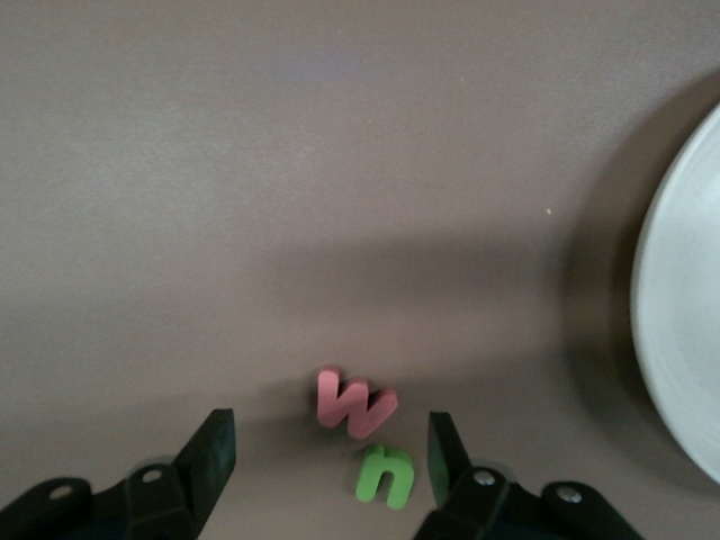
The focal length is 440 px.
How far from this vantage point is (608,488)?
19.9 cm

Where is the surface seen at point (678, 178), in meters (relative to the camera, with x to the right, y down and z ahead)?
(0.114, -0.034, 0.155)

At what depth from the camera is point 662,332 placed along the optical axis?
17.7cm

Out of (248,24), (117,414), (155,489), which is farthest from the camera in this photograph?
(117,414)

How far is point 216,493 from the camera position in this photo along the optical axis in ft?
0.448

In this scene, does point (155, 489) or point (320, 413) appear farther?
point (320, 413)

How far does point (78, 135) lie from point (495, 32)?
6.90 inches

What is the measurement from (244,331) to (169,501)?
9.1 cm

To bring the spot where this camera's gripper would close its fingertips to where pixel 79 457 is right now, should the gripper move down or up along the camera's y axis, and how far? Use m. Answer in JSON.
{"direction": "down", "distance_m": 0.025}

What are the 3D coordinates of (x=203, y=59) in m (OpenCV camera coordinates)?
(-0.064, -0.086, 0.174)

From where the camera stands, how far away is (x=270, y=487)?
199 millimetres

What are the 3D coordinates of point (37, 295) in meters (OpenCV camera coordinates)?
(-0.141, 0.010, 0.186)

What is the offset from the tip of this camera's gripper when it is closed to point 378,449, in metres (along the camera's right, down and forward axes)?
(0.018, 0.019, 0.029)

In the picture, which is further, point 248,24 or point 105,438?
point 105,438

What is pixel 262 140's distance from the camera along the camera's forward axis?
0.584 ft

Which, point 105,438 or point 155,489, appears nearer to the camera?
point 155,489

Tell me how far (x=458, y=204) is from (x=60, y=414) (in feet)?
0.652

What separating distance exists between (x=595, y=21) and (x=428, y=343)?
0.485ft

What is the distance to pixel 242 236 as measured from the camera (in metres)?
0.183

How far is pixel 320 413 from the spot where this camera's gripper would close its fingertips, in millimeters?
23

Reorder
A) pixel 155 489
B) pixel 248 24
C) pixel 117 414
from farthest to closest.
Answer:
pixel 117 414
pixel 248 24
pixel 155 489

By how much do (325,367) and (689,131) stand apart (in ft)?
0.595

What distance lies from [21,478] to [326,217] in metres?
0.183

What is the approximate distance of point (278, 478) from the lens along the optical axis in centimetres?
19.8

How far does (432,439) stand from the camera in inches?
5.54

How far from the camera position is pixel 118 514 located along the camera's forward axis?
104 mm

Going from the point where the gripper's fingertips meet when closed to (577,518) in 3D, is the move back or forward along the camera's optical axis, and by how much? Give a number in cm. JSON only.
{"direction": "back", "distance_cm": 6.9}
